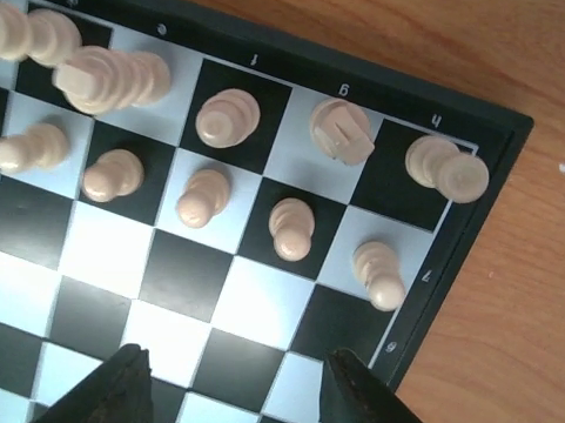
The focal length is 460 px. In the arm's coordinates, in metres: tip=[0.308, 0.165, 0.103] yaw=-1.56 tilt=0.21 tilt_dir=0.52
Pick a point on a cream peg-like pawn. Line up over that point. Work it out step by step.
Cream peg-like pawn: pixel (115, 175)
Going straight down, the gripper lands at: (264, 247)
Gap right in the image ≈ -0.046 m
Gap up in the image ≈ 0.029 m
Image right, in the arm's axes = (cos(yaw), sin(yaw)) = (cos(-1.56), sin(-1.56)) = (0.011, -1.000)
Image up, in the arm's axes = (-sin(yaw), cos(yaw)) = (1.000, 0.011)
Move = gap right × image right + gap up × image up = -0.046 × (0.011, -1.000) + 0.029 × (1.000, 0.011) = (0.028, 0.046) m
Target = tip + move = (0.308, 0.165) + (0.028, 0.046) = (0.336, 0.211) m
Distance to move = √(0.028² + 0.046²) = 0.054 m
Lined up to begin with (within 0.02 m)? 0.054 ≥ 0.02, so no
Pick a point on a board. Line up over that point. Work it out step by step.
Board: pixel (4, 283)
Going straight down, the gripper lands at: (264, 247)
Gap right in the image ≈ -0.105 m
Gap up in the image ≈ -0.021 m
Image right, in the arm's axes = (cos(yaw), sin(yaw)) = (cos(-1.56), sin(-1.56)) = (0.011, -1.000)
Image up, in the arm's axes = (-sin(yaw), cos(yaw)) = (1.000, 0.011)
Move = gap right × image right + gap up × image up = -0.105 × (0.011, -1.000) + (-0.021) × (1.000, 0.011) = (-0.022, 0.105) m
Target = tip + move = (0.308, 0.165) + (-0.022, 0.105) = (0.286, 0.270) m
Distance to move = √((-0.022)² + 0.105²) = 0.107 m
Lined up to begin with (within 0.02 m)? 0.107 ≥ 0.02, so no
